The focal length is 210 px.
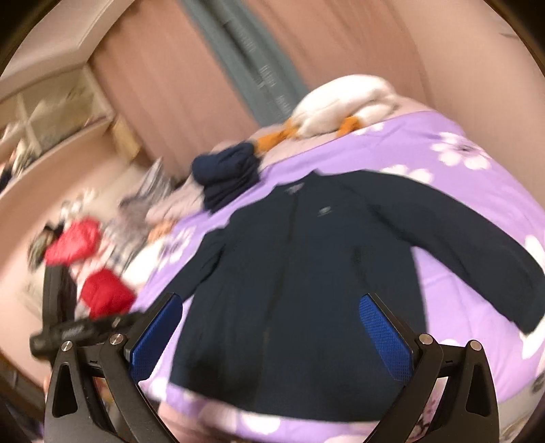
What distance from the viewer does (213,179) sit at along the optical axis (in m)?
0.848

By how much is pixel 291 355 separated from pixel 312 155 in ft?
2.202

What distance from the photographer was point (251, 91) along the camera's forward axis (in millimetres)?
1187

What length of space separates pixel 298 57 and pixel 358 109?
0.733 metres

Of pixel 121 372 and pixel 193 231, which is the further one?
pixel 193 231

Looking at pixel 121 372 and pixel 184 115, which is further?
pixel 184 115

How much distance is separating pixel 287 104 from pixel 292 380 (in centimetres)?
149.6

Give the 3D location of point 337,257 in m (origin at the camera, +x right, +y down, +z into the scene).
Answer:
(0.124, 0.046, 0.378)

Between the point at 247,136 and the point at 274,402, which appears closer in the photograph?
the point at 274,402

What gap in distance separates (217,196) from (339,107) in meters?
0.621

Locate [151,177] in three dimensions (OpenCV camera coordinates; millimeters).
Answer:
(-875, -408, 1318)

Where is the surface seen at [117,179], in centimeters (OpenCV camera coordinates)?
(-133.1, -47.0, 142.4)

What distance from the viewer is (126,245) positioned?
0.984 metres

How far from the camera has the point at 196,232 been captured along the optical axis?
849 millimetres

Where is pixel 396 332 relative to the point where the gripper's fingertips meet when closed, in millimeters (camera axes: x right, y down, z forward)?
(51, 5, -60)

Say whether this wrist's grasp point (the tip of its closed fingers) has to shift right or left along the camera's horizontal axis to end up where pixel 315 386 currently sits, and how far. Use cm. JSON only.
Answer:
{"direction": "right", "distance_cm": 5.8}

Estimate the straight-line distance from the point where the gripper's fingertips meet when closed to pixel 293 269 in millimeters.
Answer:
298

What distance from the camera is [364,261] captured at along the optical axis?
1.100ft

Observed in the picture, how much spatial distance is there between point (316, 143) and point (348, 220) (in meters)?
0.472

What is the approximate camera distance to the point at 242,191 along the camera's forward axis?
0.824 metres

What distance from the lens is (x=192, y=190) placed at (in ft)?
3.795

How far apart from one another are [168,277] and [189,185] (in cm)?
77.8

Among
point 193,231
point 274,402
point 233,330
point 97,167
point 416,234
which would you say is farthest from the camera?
point 97,167

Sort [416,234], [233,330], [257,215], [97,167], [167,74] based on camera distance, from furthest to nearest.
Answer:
1. [97,167]
2. [167,74]
3. [257,215]
4. [233,330]
5. [416,234]

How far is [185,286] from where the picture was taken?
55.3 cm

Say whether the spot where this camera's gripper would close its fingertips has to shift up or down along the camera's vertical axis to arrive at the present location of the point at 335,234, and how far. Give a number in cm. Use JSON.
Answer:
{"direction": "up", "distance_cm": 3.4}

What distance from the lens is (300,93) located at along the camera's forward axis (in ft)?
3.825
